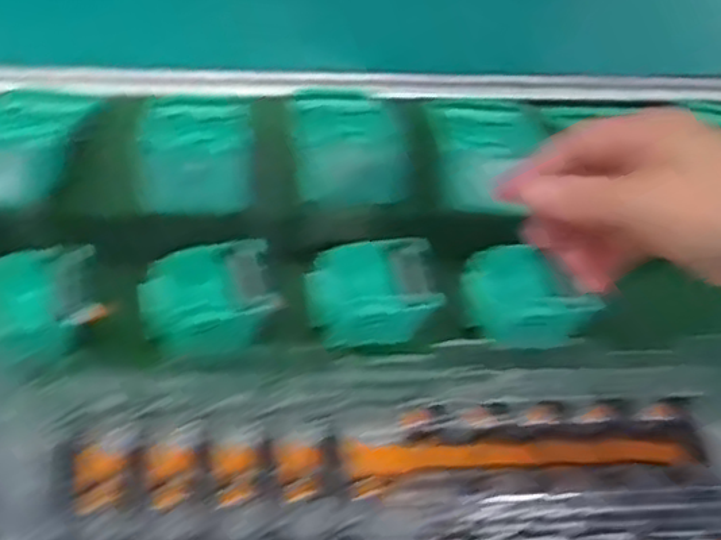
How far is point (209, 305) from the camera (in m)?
0.618
